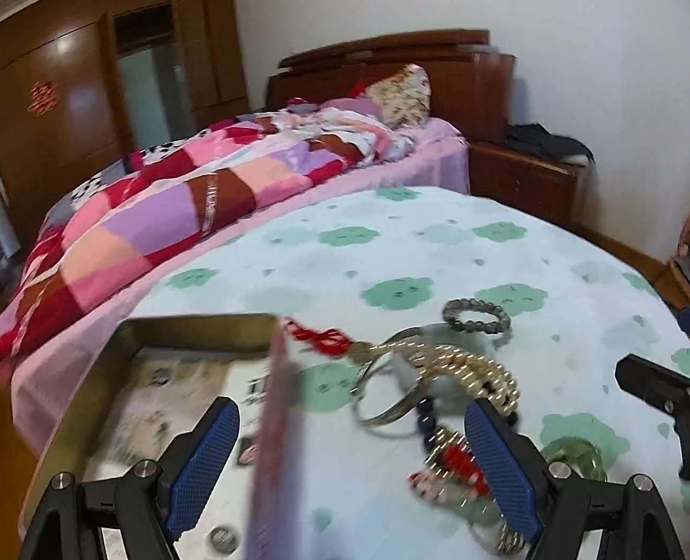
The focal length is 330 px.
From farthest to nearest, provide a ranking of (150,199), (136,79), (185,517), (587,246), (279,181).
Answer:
(136,79) > (279,181) > (150,199) > (587,246) > (185,517)

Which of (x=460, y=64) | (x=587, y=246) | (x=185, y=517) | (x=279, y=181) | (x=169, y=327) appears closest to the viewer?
(x=185, y=517)

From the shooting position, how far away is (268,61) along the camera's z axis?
2573 millimetres

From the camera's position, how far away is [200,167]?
0.99m

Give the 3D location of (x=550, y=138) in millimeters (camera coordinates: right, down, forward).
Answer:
(948, -691, 1221)

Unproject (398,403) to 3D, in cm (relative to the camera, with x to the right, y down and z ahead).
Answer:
(3.3, 7.6, 19.2)

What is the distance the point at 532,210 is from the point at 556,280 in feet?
3.90

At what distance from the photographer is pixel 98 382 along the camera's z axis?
0.19 meters

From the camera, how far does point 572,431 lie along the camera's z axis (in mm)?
158

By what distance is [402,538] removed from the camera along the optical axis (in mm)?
128

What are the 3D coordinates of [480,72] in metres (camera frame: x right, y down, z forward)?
(0.633, -1.015, 1.245)

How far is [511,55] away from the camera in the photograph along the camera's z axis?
1.13 metres

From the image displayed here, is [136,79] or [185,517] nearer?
[185,517]

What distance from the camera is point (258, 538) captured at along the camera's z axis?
0.11 meters

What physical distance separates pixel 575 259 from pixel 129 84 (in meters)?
4.19

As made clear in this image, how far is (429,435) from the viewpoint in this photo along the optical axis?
17.3 centimetres

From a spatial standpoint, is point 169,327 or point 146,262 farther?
point 146,262

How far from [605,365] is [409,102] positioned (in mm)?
1553

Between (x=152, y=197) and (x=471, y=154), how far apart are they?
1.30m

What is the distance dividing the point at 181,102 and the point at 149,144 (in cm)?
86.0

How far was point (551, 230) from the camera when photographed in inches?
13.99

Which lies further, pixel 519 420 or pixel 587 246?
pixel 587 246

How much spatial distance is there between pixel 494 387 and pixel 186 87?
133.14 inches
